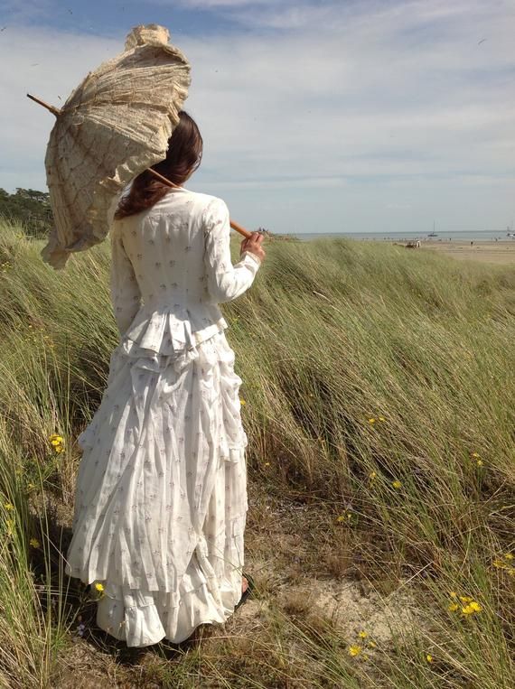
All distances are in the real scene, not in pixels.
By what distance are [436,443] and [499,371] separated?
2.76ft

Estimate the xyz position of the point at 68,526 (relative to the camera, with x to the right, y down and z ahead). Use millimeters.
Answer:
(-917, 880, 2668)

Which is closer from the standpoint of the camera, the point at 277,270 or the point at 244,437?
the point at 244,437

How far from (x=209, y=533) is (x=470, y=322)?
11.5ft

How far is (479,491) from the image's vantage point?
2.65 m

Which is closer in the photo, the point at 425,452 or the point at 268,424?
the point at 425,452

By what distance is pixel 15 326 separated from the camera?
455cm

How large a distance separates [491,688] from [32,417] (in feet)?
8.15

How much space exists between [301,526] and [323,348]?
1275mm

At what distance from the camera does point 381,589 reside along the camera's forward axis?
2350 mm

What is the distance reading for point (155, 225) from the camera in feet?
6.35

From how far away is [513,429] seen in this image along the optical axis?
9.46ft

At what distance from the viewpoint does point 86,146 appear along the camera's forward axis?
1.77m

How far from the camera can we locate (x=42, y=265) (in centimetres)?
574

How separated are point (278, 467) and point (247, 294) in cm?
303

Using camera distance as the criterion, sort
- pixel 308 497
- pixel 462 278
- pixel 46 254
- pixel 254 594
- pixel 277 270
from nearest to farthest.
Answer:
1. pixel 46 254
2. pixel 254 594
3. pixel 308 497
4. pixel 277 270
5. pixel 462 278

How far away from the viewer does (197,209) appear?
191 cm

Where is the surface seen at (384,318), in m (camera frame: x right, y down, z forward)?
(1.01, -0.21, 4.39)

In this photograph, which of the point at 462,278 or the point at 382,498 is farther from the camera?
the point at 462,278

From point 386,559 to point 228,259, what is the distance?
152 cm

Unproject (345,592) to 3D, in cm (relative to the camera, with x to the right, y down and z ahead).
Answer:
(38, 107, 238)

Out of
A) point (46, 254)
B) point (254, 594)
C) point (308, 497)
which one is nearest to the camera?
point (46, 254)

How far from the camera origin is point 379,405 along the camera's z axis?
3.09 metres
